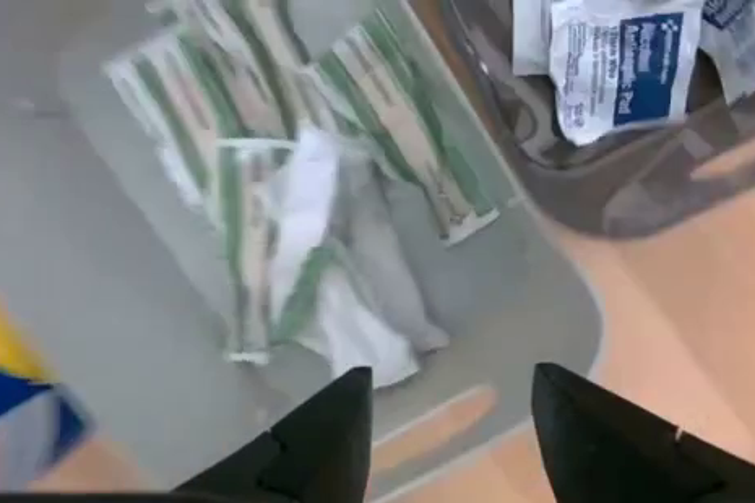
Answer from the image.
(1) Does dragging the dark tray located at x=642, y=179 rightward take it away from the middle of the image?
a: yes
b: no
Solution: a: yes
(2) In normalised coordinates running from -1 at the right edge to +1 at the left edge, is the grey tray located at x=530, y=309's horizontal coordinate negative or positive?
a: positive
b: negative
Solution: b: negative
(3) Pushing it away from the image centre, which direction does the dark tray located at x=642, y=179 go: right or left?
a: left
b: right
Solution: b: right
